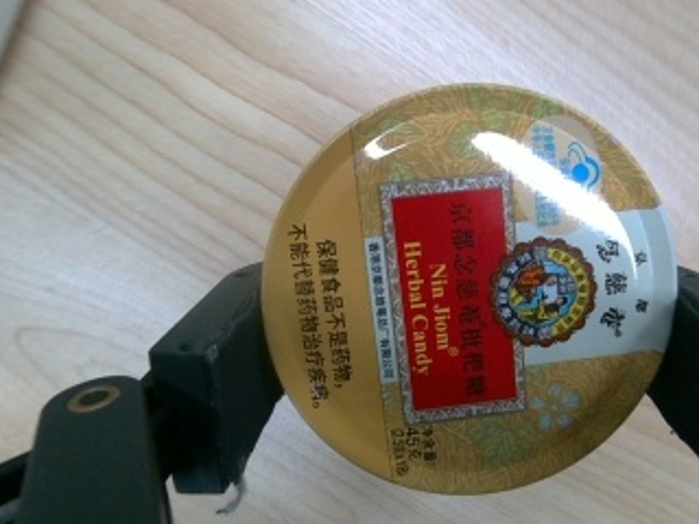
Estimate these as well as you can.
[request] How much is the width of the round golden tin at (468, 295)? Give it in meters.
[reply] Around 0.059 meters across.
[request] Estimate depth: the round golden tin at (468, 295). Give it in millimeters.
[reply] That's 67 millimeters.
